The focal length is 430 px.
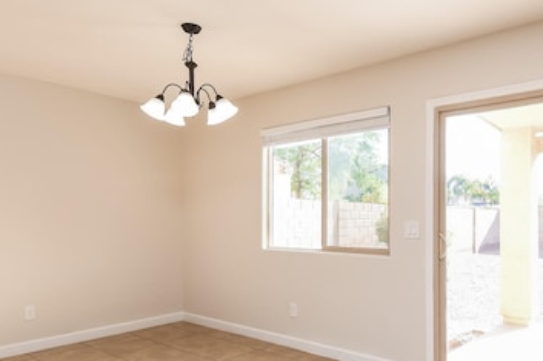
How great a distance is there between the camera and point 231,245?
486 centimetres

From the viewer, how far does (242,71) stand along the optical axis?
13.1 ft

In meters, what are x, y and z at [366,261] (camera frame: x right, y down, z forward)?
(0.84, 0.71, 3.57)

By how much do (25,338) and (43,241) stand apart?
934 millimetres

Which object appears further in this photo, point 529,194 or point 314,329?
point 314,329

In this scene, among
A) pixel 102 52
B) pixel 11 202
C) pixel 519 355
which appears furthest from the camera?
pixel 11 202

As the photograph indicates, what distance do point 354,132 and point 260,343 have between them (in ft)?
7.69

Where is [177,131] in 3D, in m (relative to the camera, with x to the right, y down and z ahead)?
(-1.13, -0.59, 5.59)

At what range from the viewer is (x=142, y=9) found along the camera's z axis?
9.46 feet

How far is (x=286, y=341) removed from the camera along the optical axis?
4173 mm

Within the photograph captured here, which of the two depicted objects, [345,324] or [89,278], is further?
[89,278]

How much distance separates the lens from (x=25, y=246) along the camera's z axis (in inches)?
172

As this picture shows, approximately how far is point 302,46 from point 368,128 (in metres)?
0.90

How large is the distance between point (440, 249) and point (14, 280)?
12.8 feet

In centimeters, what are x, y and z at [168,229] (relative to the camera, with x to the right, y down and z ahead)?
(-123, 63, 541)

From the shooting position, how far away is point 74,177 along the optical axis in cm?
472

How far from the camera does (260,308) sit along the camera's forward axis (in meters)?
4.48

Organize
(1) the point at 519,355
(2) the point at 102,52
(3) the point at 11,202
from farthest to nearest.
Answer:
1. (3) the point at 11,202
2. (2) the point at 102,52
3. (1) the point at 519,355

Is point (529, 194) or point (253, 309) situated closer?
point (529, 194)

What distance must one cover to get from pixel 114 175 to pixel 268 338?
2470 millimetres

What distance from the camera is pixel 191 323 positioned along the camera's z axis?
5.28 m

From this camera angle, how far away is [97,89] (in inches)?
189

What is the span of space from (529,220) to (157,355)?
3.44 m
